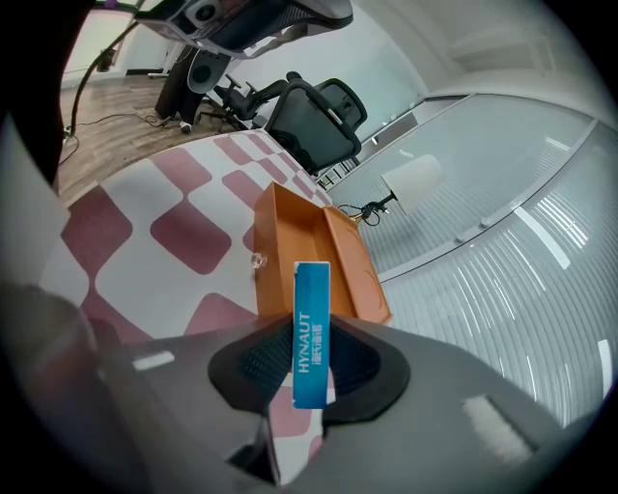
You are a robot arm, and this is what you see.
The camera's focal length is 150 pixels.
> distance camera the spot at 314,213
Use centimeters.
Roughly 29.3 cm.
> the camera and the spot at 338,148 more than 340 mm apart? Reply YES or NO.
YES
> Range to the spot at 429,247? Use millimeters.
Maybe 415 mm.
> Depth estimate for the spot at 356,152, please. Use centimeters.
74.6 cm or so.
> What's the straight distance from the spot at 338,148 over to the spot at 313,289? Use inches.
Somewhere around 34.9 in.
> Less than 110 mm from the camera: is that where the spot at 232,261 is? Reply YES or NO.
NO
